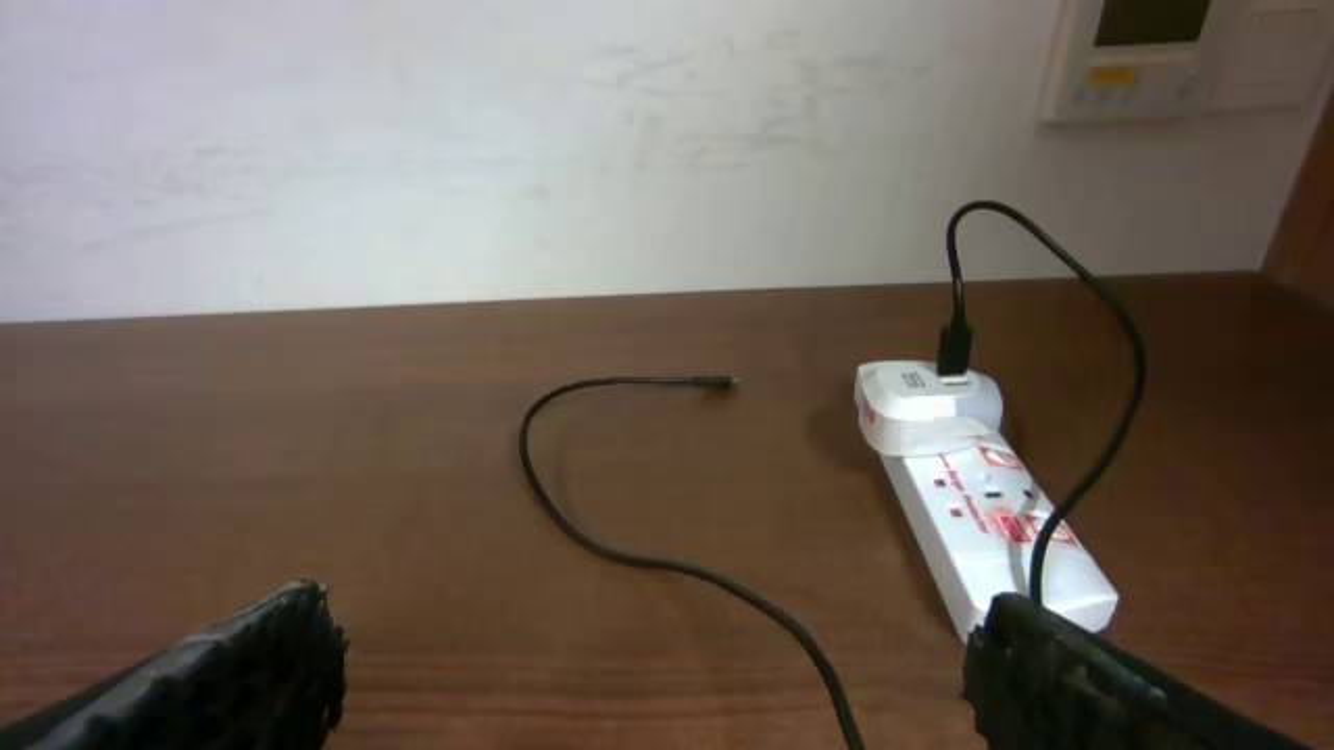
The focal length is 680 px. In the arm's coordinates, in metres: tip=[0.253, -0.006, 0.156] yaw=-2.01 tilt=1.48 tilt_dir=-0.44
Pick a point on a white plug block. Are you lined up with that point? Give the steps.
White plug block: at (974, 503)
Where the gripper would land if lowered straight down: below the image
Error right in the image ≈ 0.143 m
Error up in the image ≈ 0.189 m
Image right, in the arm's axes = (cos(yaw), sin(yaw)) = (cos(-2.01), sin(-2.01)) = (-0.425, -0.905)
Image up, in the arm's axes = (-sin(yaw), cos(yaw)) = (0.905, -0.425)
Move = error right × image right + error up × image up = 0.143 × (-0.425, -0.905) + 0.189 × (0.905, -0.425) = (0.110, -0.210) m
Target = tip + move = (0.253, -0.006) + (0.110, -0.210) = (0.363, -0.216) m
Length of the move = √(0.110² + (-0.210)²) = 0.237 m
Lined up (within 0.02 m)? 0.237 ≥ 0.02, so no
